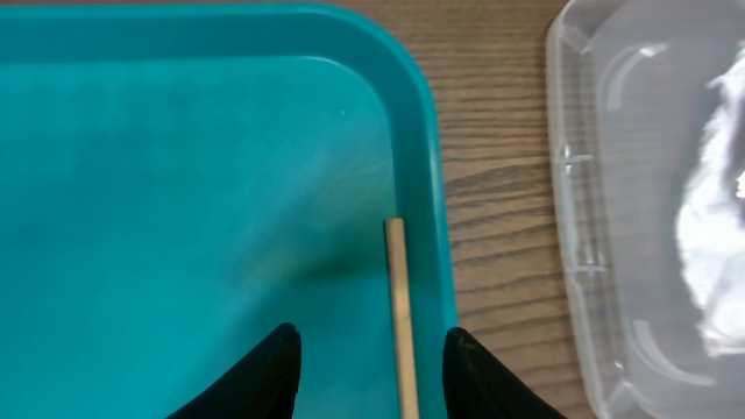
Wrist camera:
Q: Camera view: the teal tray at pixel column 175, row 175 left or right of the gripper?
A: left
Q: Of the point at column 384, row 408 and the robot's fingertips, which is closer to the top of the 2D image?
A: the robot's fingertips
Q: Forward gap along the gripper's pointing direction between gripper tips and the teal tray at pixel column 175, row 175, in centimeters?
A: approximately 7.2 centimeters
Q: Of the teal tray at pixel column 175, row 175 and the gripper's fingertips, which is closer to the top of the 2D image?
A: the teal tray at pixel column 175, row 175
